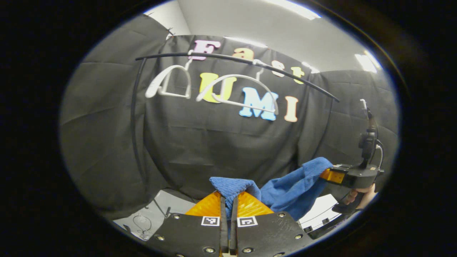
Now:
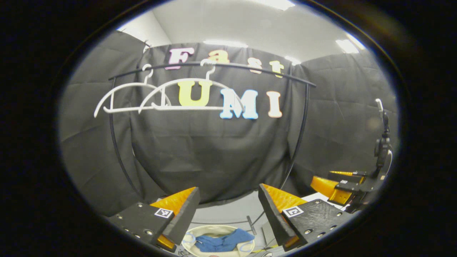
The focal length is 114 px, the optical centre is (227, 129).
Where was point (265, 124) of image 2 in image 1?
[280, 127]
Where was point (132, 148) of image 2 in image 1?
[143, 136]
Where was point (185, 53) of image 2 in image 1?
[211, 45]
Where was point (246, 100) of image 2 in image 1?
[266, 101]
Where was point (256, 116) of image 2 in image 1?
[273, 118]
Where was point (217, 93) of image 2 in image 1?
[239, 90]
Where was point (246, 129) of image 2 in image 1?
[263, 130]
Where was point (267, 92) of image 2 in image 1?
[286, 97]
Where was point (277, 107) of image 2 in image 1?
[293, 112]
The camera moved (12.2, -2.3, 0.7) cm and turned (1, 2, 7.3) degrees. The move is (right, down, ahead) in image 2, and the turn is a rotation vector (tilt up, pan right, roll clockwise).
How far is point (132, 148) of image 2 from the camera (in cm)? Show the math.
Same point in image 1: (143, 136)
Lens distortion: too large to triangulate
Depth: about 82.3 cm
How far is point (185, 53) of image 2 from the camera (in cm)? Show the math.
Same point in image 1: (211, 45)
Lens distortion: too large to triangulate
Depth: about 80.0 cm
